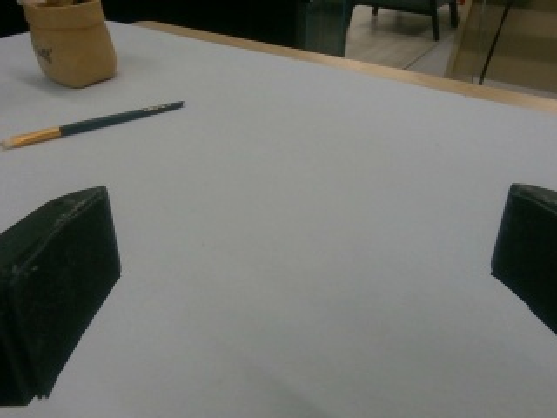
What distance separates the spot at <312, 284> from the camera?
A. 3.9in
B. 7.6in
B. 7.6in

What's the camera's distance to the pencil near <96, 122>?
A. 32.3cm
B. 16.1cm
A. 32.3cm

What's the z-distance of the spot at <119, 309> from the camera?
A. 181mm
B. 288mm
A. 181mm

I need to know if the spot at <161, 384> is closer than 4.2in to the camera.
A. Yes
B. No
B. No

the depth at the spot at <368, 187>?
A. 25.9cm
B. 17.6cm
A. 25.9cm

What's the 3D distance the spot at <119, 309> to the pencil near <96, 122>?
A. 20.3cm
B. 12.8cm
A. 20.3cm

